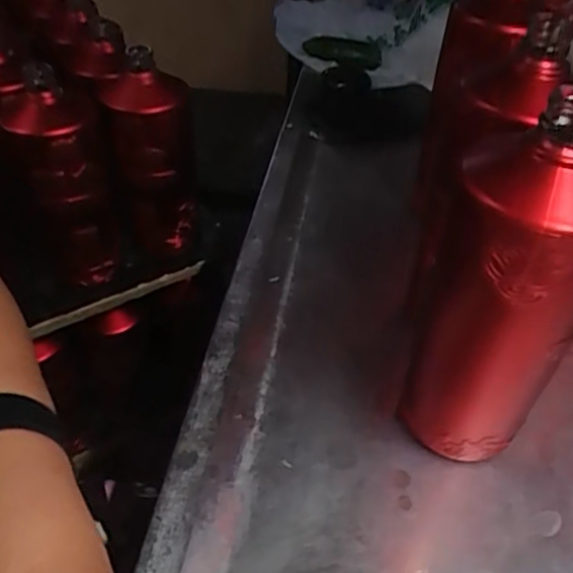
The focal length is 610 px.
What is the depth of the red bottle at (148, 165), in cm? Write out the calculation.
Edges: (133, 45), (179, 257)
True size ≈ 22.9 cm
Size in the image = sqrt((179 - 133)^2 + (257 - 45)^2) = 217 px
Distance = focal length * true size / size in the image = 610 * 22.9 / 217 = 64.4 cm
